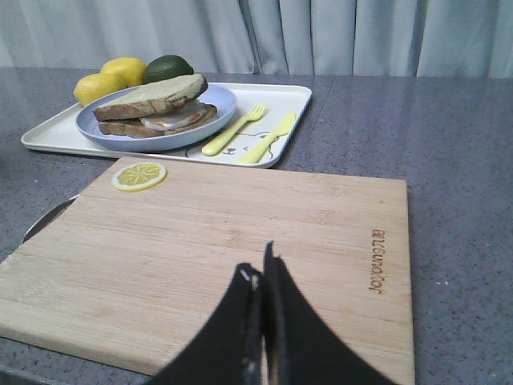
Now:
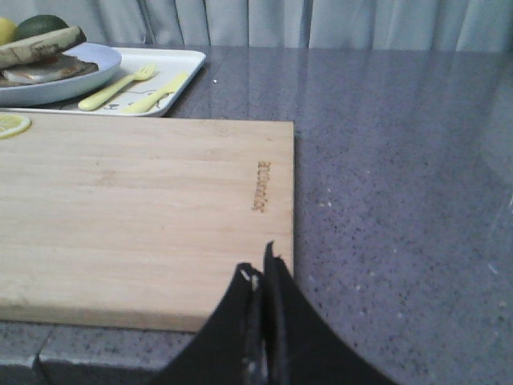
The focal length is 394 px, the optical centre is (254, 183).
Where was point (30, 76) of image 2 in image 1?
[163, 124]
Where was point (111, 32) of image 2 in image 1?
[223, 64]
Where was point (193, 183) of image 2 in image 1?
[311, 251]
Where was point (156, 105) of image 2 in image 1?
[269, 150]
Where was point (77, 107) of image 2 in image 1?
[200, 152]
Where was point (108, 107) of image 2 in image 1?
[226, 151]
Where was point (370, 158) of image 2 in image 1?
[490, 226]
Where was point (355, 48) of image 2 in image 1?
[469, 76]
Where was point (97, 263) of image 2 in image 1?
hidden
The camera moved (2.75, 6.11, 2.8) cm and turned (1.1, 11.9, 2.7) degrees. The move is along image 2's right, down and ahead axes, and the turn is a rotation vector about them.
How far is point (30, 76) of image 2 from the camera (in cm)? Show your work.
Same point in image 1: (163, 124)
Lens distortion: small
With the camera's turn undone = (163, 124) rotated by (-1.1, -11.9, -2.7) degrees = (69, 134)
Shift in y = 134 - 76 = 58 px
Pixels from centre = 134 - 183 = -49 px
Depth = (focal length * move down - pixels from centre * move ahead) / shift = (394 * 6.11 - (-49) * 2.8) / 58 = (2407.34 - (-137.2)) / 58 = 2544.54 / 58 = 43.9 cm
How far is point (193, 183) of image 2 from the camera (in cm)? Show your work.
Same point in image 1: (311, 251)
Lens distortion: small
With the camera's turn undone = (311, 251) rotated by (-1.1, -11.9, -2.7) degrees = (232, 257)
Shift in y = 257 - 183 = 74 px
Pixels from centre = 257 - 183 = 74 px
Depth = (focal length * move down - pixels from centre * move ahead) / shift = (394 * 6.11 - 74 * 2.8) / 74 = (2407.34 - 207.2) / 74 = 2200.14 / 74 = 29.7 cm
